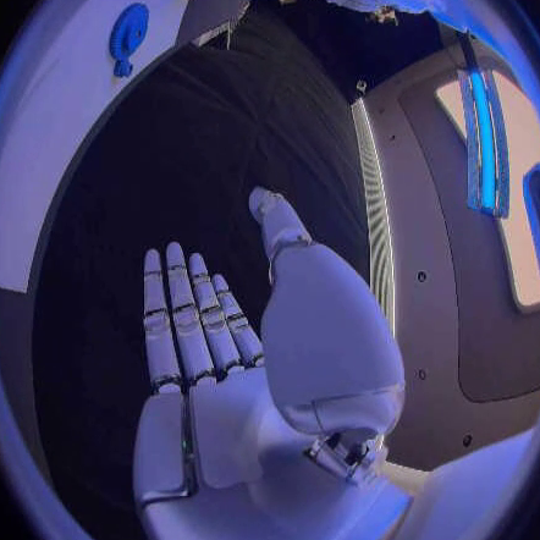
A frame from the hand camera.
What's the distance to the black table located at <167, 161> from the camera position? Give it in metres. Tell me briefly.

I'd estimate 0.464 metres.

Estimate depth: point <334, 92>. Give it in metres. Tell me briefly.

Somewhere near 1.444 metres.

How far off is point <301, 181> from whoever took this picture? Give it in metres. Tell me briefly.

Roughly 0.850 metres.

